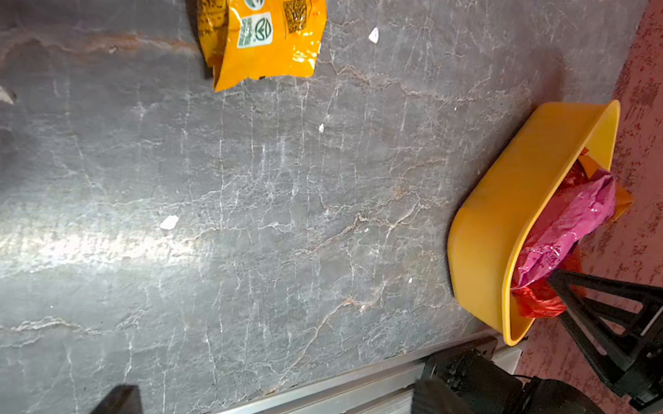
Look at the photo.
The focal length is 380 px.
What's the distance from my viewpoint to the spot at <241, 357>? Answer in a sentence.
The range from the camera to the spot at <241, 357> is 23.9 cm.
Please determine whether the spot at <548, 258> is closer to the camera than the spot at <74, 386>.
Nope
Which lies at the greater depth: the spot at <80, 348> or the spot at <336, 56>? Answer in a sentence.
Checking the spot at <80, 348> against the spot at <336, 56>, the farther from the camera turns out to be the spot at <336, 56>.
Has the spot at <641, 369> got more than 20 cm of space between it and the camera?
Yep
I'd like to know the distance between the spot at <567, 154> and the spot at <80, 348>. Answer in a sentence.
The real-world distance between the spot at <567, 154> and the spot at <80, 348> is approximately 39.9 cm.
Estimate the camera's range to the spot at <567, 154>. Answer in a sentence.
In this image, the depth of the spot at <567, 154> is roughly 37.7 cm.
